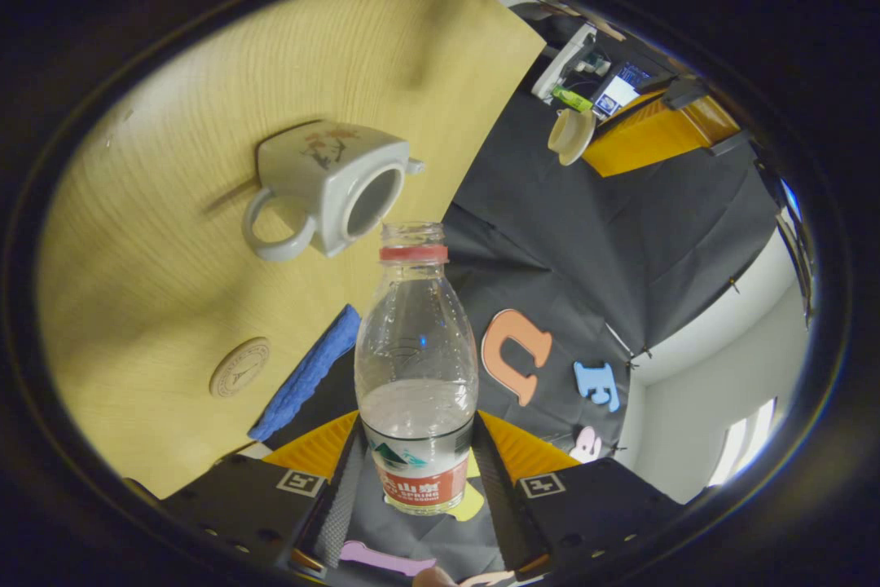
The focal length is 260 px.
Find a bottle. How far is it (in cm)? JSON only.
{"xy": [416, 380], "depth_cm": 10.2}
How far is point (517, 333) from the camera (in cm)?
89.9
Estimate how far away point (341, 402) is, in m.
0.58
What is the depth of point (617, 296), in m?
1.06
